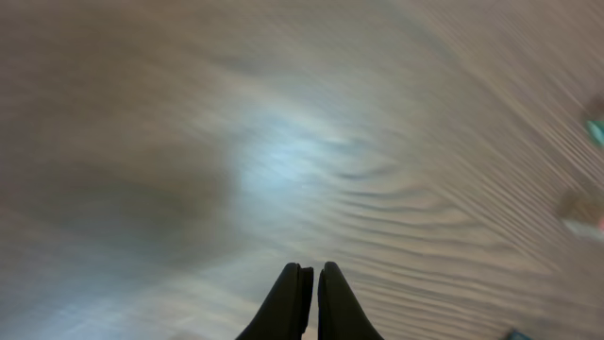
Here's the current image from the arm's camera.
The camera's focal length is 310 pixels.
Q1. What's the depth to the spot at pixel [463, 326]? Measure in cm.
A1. Approx. 25.5 centimeters.

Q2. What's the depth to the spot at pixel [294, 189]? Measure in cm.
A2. Approx. 18.9 centimeters.

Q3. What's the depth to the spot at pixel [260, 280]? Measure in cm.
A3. Approx. 19.1 centimeters.

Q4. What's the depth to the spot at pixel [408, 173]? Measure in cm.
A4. Approx. 21.4 centimeters.

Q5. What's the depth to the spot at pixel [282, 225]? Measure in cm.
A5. Approx. 19.0 centimeters.

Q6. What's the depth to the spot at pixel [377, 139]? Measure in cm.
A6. Approx. 20.3 centimeters.

